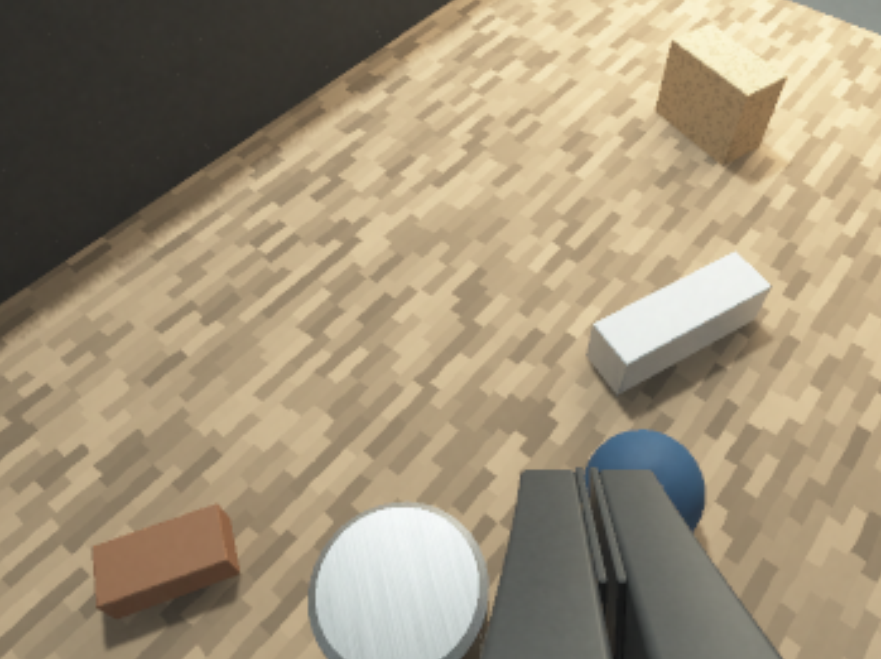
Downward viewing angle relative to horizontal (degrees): 55 deg
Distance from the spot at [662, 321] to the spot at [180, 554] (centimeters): 30.9 centimeters
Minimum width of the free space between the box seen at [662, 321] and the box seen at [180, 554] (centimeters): 24.4 centimeters
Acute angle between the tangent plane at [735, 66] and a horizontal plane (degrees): 1 deg
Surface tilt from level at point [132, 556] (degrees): 0 deg
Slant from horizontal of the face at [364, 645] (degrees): 0 deg
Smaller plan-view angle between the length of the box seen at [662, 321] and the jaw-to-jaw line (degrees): 31 deg
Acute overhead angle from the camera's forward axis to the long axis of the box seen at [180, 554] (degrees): 75 deg
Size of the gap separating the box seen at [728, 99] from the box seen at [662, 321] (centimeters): 12.7 centimeters
